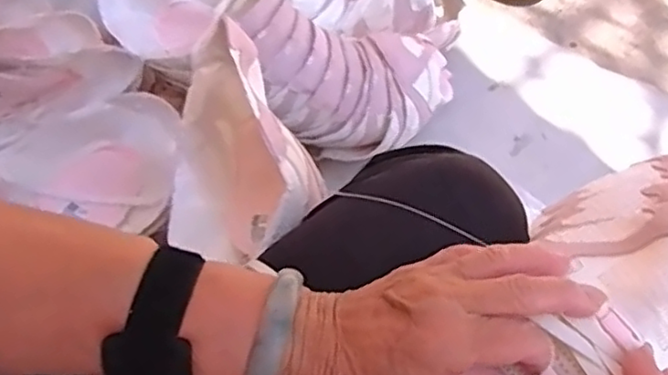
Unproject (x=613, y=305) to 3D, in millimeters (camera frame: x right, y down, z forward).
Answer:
(140, 59, 311)

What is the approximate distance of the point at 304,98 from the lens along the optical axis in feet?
2.502

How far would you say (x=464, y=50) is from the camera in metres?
0.920

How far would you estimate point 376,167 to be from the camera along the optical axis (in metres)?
0.439

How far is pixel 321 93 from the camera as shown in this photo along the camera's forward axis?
2.520ft

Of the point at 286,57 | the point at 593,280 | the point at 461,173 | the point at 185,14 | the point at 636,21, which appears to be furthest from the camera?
the point at 636,21

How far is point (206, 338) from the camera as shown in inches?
11.49

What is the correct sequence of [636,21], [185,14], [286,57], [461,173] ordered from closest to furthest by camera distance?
[461,173]
[286,57]
[185,14]
[636,21]

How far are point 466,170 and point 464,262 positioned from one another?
0.103m

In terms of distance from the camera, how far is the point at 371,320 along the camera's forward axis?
0.965 ft

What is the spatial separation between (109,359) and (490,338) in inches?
6.42

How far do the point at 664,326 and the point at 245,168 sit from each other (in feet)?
1.142

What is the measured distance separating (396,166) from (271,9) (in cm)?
38.6

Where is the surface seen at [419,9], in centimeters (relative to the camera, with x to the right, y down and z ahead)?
(11.3, -22.8, 83.4)

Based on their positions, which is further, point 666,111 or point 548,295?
point 666,111

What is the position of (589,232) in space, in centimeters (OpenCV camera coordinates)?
(14.6, 2.5, 35.6)

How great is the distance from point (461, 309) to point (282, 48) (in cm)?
50.8

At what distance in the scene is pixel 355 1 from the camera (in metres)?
0.854

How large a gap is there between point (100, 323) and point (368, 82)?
0.545 meters

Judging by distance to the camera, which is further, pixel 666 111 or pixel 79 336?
pixel 666 111

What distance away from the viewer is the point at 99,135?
752 millimetres

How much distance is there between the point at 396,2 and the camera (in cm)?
83.5

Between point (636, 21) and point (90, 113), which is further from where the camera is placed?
point (636, 21)
